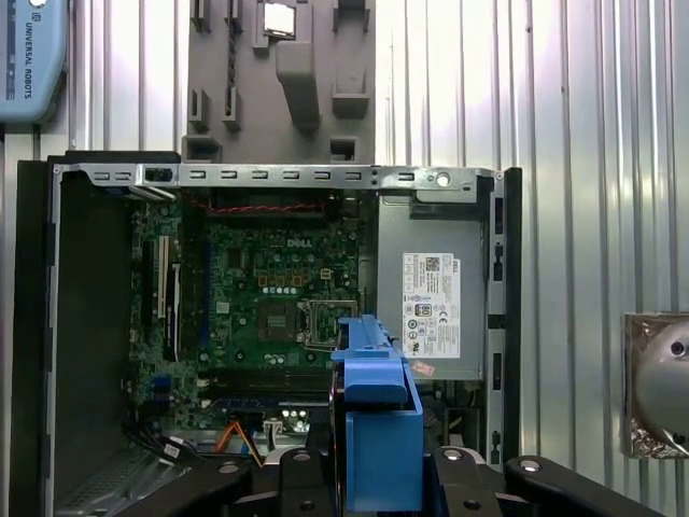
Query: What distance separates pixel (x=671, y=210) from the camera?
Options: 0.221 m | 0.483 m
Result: 0.483 m
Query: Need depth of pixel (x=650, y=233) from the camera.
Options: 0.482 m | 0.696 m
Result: 0.482 m
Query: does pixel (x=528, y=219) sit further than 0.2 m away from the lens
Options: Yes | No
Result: Yes
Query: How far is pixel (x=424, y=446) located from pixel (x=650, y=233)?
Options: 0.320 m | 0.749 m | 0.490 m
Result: 0.490 m
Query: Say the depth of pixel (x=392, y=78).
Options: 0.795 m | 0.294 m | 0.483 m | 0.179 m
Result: 0.483 m
